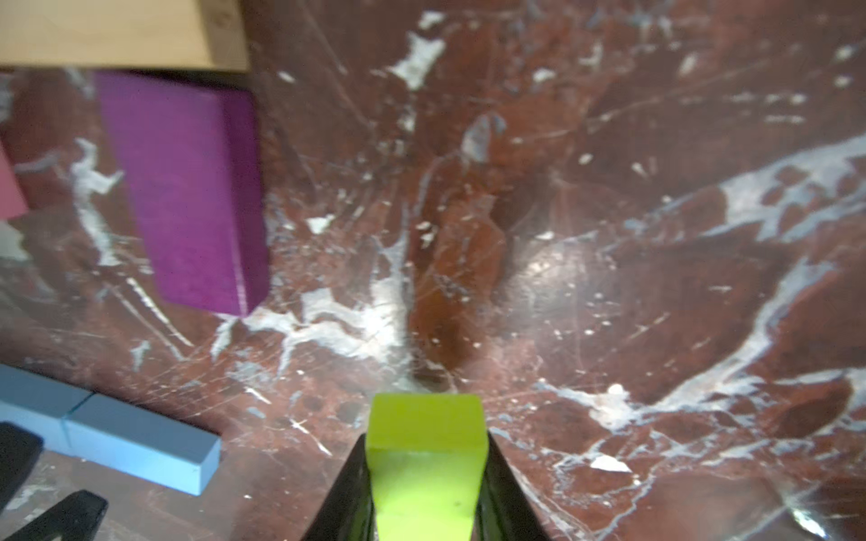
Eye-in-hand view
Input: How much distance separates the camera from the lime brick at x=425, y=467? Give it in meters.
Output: I'd estimate 0.074 meters.
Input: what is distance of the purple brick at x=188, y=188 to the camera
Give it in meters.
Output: It's 0.078 meters away.
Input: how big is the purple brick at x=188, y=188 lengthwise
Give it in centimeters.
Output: Looks like 6.0 centimeters.
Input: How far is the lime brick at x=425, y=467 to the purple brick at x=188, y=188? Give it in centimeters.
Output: They're about 8.9 centimeters apart.
